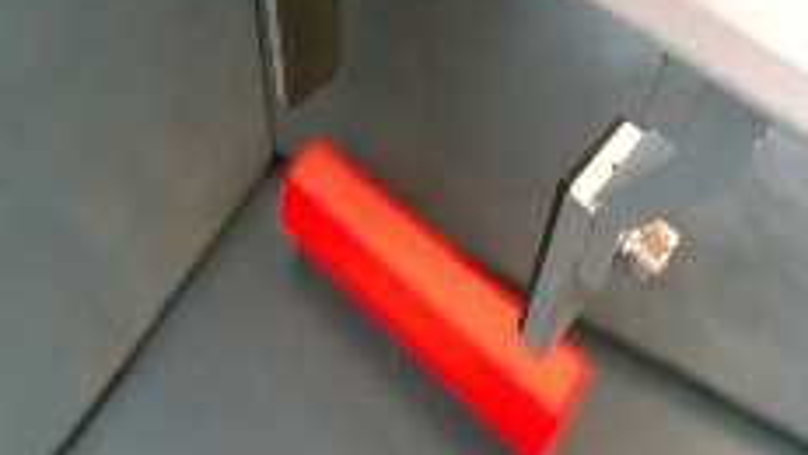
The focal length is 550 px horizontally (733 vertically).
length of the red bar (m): 0.151
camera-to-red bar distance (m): 0.223
